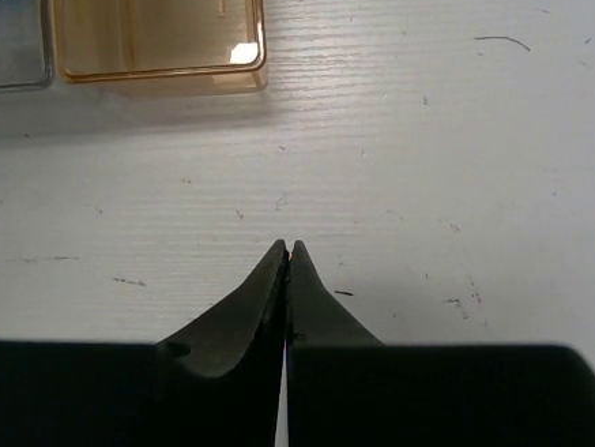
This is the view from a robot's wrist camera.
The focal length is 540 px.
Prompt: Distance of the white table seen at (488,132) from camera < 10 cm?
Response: no

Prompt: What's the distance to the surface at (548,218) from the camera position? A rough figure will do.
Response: 27 cm

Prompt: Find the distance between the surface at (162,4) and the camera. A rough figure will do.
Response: 26 cm

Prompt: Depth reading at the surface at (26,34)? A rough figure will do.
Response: 26 cm

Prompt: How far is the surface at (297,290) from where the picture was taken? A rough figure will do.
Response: 11 cm

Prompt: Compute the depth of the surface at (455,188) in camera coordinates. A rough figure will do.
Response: 27 cm

